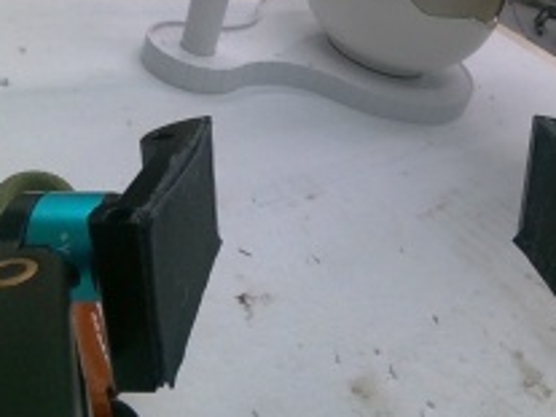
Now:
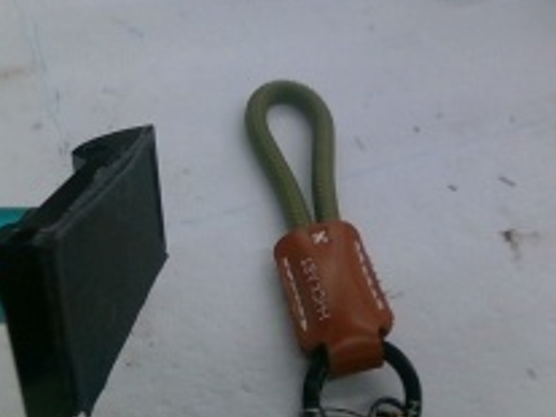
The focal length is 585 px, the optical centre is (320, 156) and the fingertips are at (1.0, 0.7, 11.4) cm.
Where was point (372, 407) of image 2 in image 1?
out of view
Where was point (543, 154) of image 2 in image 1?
[279, 228]
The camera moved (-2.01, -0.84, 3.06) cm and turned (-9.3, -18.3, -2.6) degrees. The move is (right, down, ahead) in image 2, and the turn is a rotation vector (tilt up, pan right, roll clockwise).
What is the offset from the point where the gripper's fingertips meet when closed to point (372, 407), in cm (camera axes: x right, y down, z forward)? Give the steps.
Match in image 1: out of view, so can't triangulate
Depth ≈ 13.3 cm
Right of the camera = (x - centre x) · depth / focal length = (372 - 320) · 13.3 / 585 = 1.2 cm
Down from the camera = (y - centre y) · depth / focal length = (407 - 156) · 13.3 / 585 = 5.7 cm
From the fingertips = (right, down, depth) - fingertips = (1.2, 5.7, 13.3) - (1.0, 0.7, 11.4) = (0.2, 5.0, 1.9) cm
Between the fingers? no
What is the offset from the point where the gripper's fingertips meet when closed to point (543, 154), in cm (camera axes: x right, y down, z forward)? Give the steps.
Match in image 1: (279, 228)
Lens distortion: small
Without the rotation = (279, 228) rotated by (9.3, 18.3, 2.6) degrees = (468, 135)
Parallax in x = 468 - 543 = -75 px
Pixels from centre = 468 - 320 = 148 px
Depth = (focal length · move right - pixels from centre · move ahead) / parallax = (585 · (-2.01) - 148 · 3.06) / (-75) = (-1175.85 - 452.88) / (-75) = -1628.73 / (-75) = 21.7 cm
Right of the camera = (x - centre x) · depth / focal length = (543 - 320) · 21.7 / 585 = 8.3 cm
Down from the camera = (y - centre y) · depth / focal length = (154 - 156) · 21.7 / 585 = -0.1 cm
From the fingertips = (right, down, depth) - fingertips = (8.3, -0.1, 21.7) - (1.0, 0.7, 11.4) = (7.3, -0.8, 10.3) cm
Between the fingers? no
